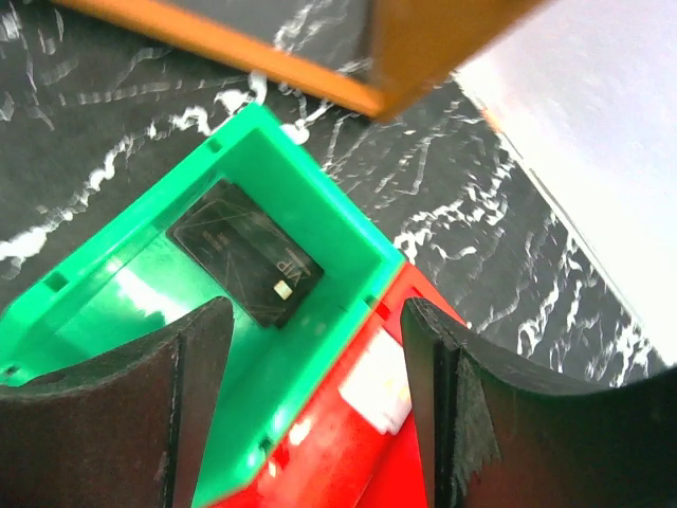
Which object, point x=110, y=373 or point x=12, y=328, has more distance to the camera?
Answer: point x=12, y=328
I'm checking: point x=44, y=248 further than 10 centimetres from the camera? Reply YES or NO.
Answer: YES
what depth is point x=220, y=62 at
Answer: approximately 28.7 centimetres
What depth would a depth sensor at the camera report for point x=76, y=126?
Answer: approximately 24.1 centimetres
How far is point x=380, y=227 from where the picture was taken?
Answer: approximately 33.0 centimetres
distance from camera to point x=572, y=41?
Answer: approximately 34.5 centimetres
